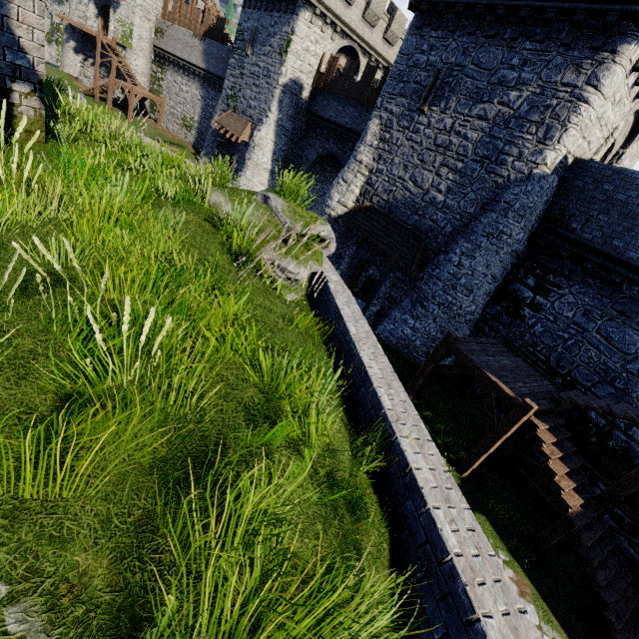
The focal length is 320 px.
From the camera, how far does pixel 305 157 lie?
26.4 metres

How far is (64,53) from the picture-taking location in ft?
125

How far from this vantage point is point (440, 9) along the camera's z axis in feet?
46.1

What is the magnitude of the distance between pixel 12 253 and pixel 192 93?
41.9 metres

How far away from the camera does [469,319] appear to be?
557 inches

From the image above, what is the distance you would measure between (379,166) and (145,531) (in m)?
18.4

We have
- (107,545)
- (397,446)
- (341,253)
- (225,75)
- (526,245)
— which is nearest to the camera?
(107,545)

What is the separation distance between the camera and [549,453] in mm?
8430

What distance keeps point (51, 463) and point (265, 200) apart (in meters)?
5.91

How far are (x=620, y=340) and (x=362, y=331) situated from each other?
11527 mm

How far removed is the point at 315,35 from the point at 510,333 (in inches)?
948

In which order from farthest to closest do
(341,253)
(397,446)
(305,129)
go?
(305,129), (341,253), (397,446)

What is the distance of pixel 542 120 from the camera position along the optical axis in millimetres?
11734

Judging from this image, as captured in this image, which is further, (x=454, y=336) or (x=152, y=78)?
(x=152, y=78)

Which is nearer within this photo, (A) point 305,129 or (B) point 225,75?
(A) point 305,129

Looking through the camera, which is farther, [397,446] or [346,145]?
[346,145]

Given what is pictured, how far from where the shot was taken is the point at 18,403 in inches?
83.0

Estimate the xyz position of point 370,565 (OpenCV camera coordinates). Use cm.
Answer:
(43, 206, 267)

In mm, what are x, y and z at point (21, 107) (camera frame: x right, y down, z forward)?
(-4930, -3510, 5285)

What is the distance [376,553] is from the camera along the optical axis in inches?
110

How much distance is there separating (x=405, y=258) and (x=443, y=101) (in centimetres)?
715

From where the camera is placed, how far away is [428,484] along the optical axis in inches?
121

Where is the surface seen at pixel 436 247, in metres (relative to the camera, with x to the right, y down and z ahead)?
(5.44, -3.36, 14.82)
